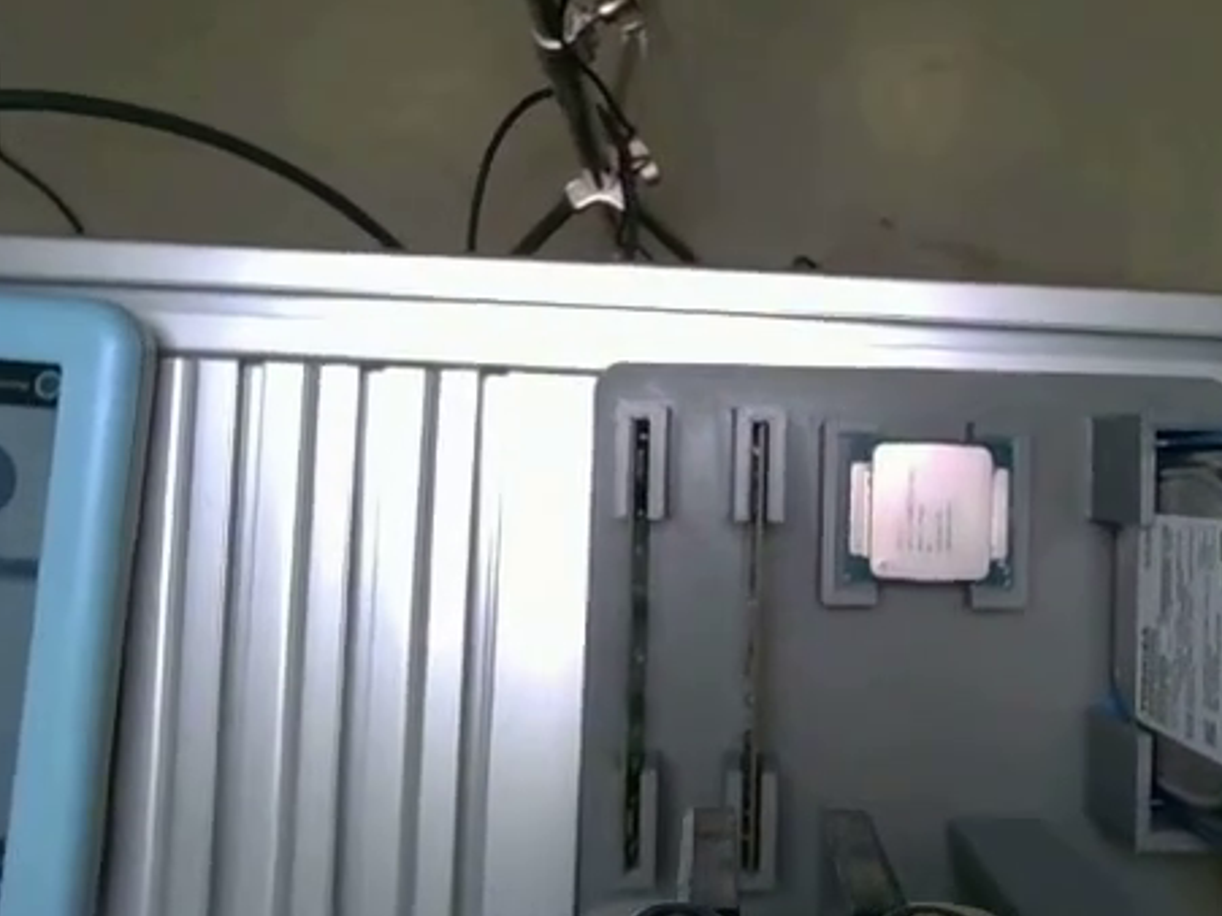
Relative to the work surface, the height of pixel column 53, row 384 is 30 mm.
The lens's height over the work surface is 352 mm.
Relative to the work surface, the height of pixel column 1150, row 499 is 46 mm.
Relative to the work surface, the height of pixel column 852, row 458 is 18 mm.
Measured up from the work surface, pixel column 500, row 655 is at 0 mm.
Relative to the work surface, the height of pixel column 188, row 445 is 0 mm.
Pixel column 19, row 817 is 34 mm above the work surface.
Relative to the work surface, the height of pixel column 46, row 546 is 33 mm.
